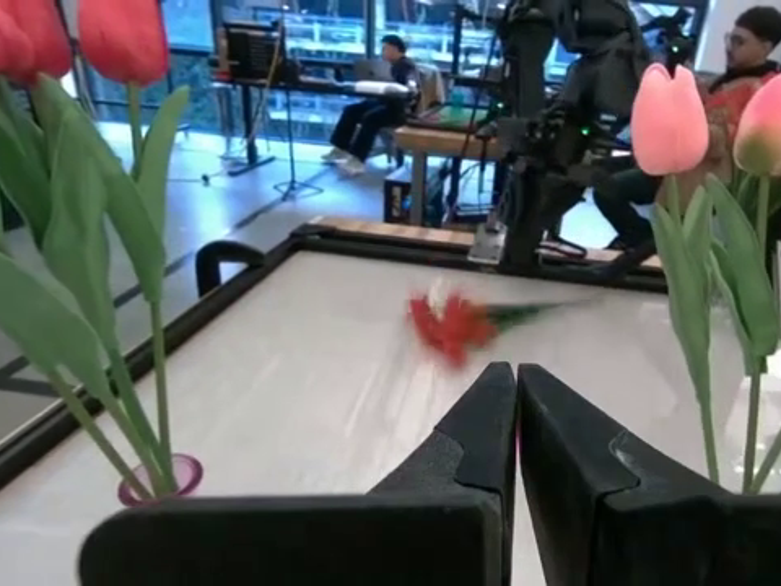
Pushed sideways the long way to the frame's border, which border does the leaf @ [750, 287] hit, right or left?
Left.
To make the purple vase's bounding box enclose the leaf as well, do you extend it on the right or left side?
Right.
With pixel rows counted downward from the top edge, which has the larger row number, the purple vase or the leaf?
The purple vase.
Which is safer from a crop that removes the top part of the photo, the leaf or the purple vase?
The purple vase.
To centre the purple vase in a zoomed-in view, which direction should the view window pan, left or right?
Left.
